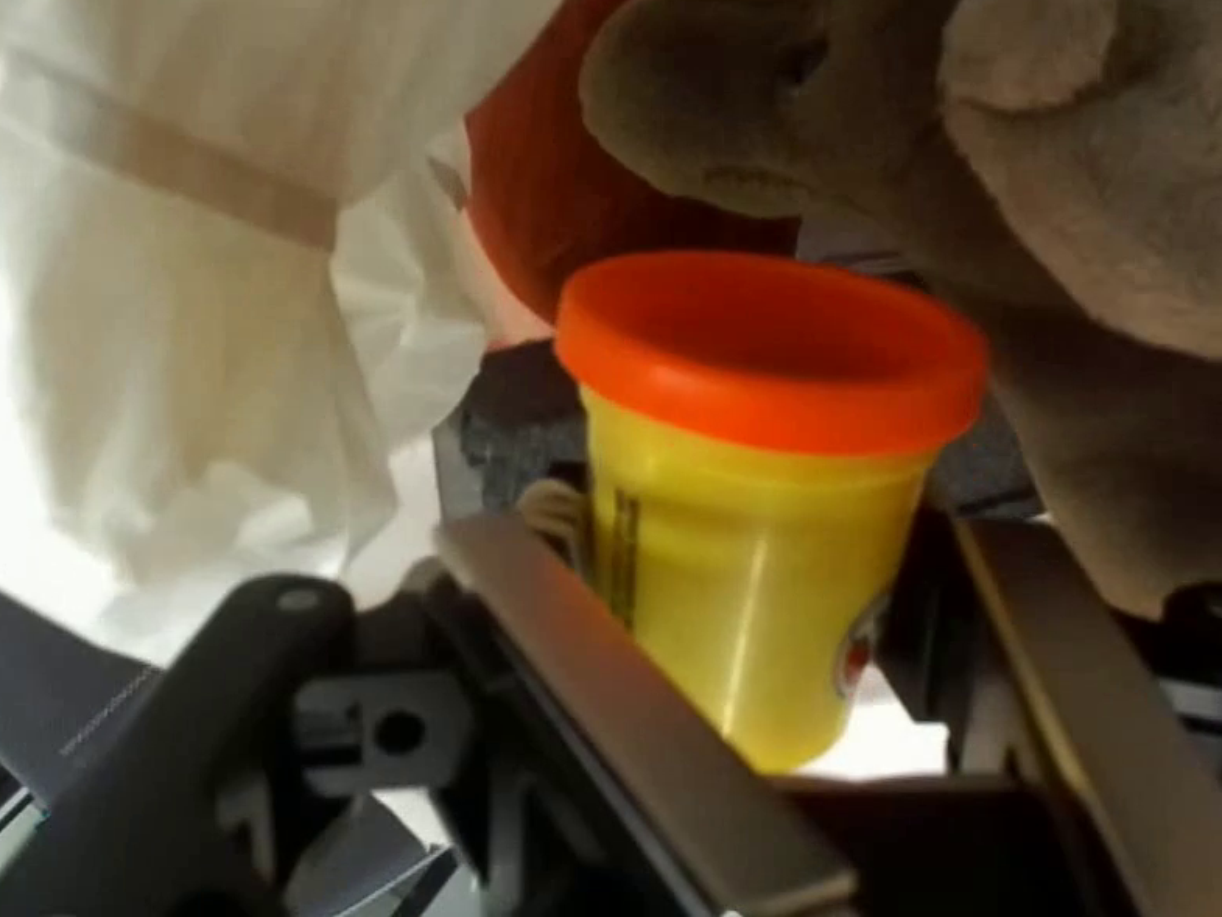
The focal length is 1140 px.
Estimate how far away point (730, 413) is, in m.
0.115
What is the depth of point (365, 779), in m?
0.113
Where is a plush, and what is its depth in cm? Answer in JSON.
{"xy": [1216, 154], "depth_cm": 11.7}
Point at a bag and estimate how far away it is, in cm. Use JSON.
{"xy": [126, 265], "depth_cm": 11.0}
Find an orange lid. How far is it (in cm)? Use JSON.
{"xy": [772, 343], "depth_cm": 12.9}
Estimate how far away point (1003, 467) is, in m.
0.211
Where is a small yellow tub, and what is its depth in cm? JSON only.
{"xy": [749, 575], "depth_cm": 12.4}
